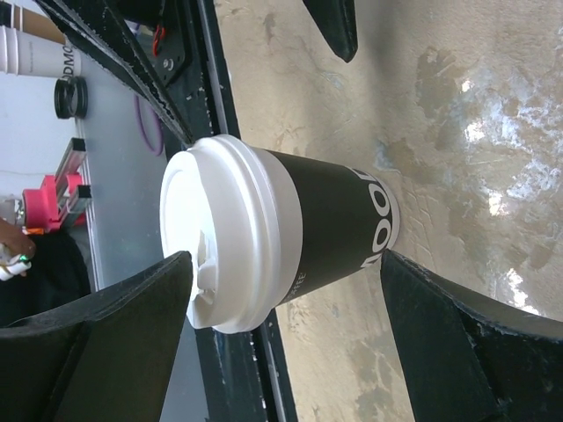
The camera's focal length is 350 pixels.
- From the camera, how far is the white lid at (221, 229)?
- 12.6 centimetres
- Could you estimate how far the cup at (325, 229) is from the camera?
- 15.7 centimetres
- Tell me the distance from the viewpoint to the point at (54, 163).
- 205.5 centimetres
